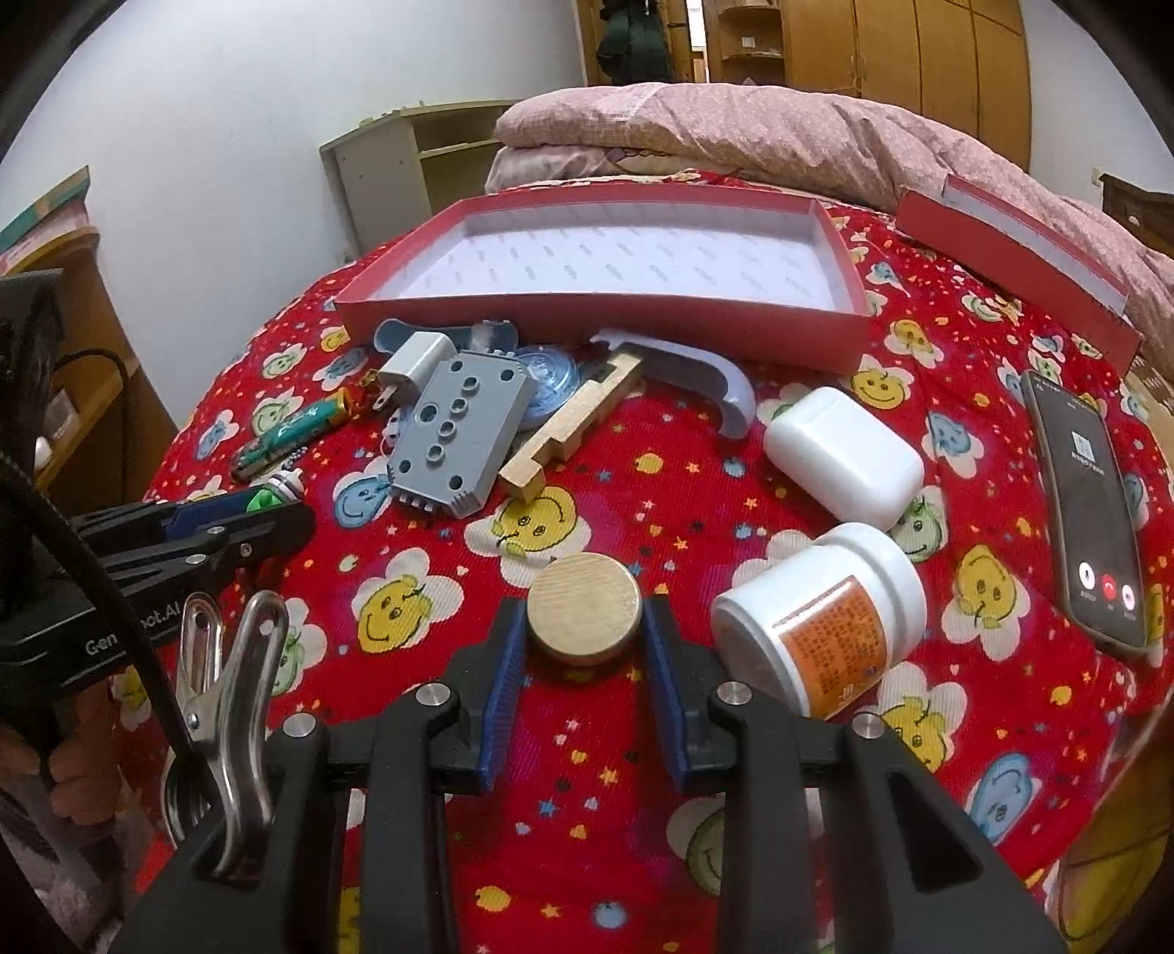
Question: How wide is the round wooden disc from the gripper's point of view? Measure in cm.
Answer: 3.0

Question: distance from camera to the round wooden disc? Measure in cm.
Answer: 11.5

